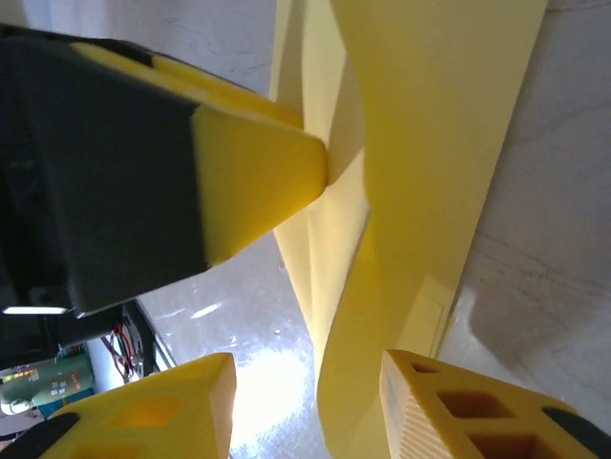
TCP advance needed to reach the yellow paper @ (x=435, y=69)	3 centimetres
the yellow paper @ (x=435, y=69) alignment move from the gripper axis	3 centimetres to the right and 7 centimetres up
